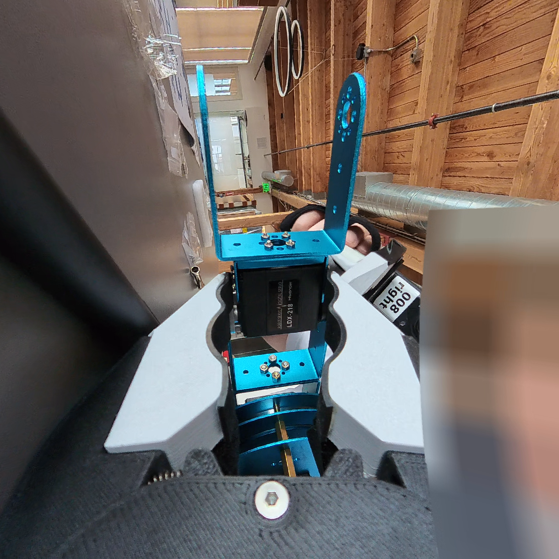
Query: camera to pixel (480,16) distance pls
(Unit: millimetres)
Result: 2548 millimetres
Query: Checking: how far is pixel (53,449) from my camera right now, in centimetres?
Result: 5.9 centimetres
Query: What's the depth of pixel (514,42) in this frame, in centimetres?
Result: 228.8 centimetres
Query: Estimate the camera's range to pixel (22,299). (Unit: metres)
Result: 0.065 metres
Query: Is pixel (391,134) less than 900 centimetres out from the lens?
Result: Yes
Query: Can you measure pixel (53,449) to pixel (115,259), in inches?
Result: 3.1 inches
